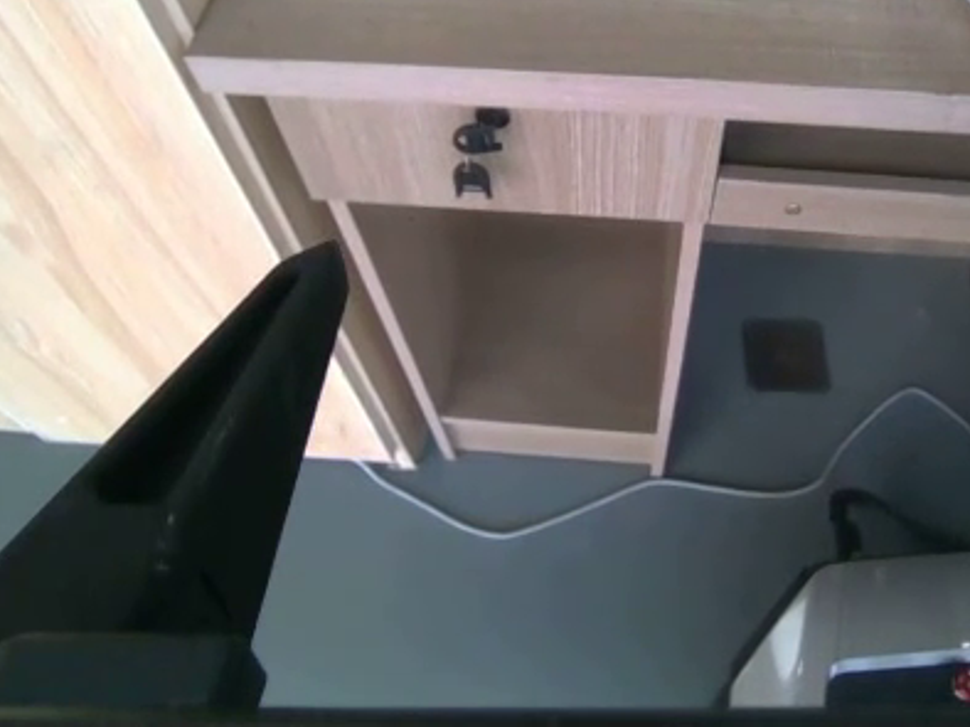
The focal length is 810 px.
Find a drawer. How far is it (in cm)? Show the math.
Location: (584, 163)
Endpoints: (291, 148), (714, 171)
Apparent size = √((714 - 291)² + (171 - 148)²) = 424 px
True size ≈ 29.4 cm
Distance = focal length · true size / apparent size = 810 · 29.4 / 424 = 56.2 cm
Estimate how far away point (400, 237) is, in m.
0.776
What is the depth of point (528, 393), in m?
1.031
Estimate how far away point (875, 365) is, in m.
1.175
